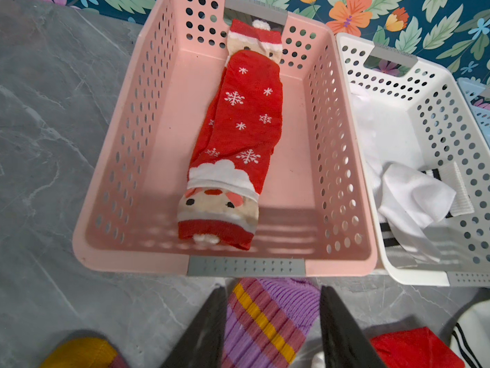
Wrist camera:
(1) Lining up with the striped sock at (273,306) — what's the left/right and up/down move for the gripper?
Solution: 0.4cm left and 12.0cm down, roughly.
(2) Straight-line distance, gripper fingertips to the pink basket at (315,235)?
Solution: It's 17.8cm.
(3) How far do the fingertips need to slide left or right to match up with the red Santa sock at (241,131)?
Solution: 4.3cm left, roughly.
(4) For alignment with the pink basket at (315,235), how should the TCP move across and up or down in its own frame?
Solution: Go 4.3cm right and 9.8cm down.
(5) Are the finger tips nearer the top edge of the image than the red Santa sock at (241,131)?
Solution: No.
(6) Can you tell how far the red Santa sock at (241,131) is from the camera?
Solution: Depth: 27.3cm.
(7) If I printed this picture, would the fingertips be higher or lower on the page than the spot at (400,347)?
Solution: The fingertips are higher in the picture.
